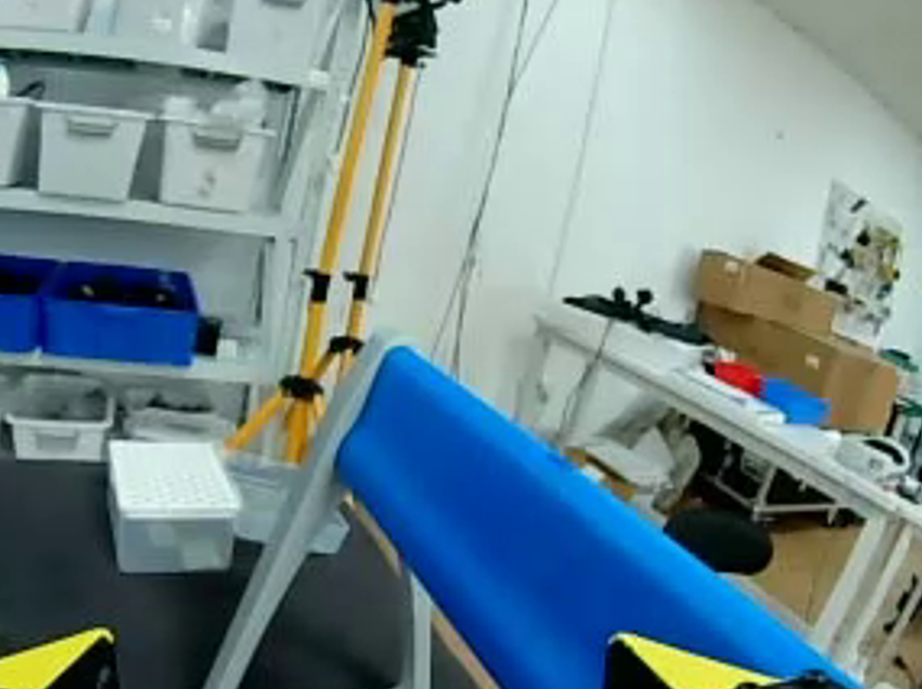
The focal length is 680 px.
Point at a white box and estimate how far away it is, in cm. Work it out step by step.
Location: (176, 503)
Edges: (111, 506), (241, 506)
Size in the image = 241 - 111 = 130 px
True size: about 10.9 cm
Depth = focal length * true size / size in the image = 680 * 10.9 / 130 = 57.0 cm
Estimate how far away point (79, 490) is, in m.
0.653
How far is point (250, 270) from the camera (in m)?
2.330
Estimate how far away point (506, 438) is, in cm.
24.3
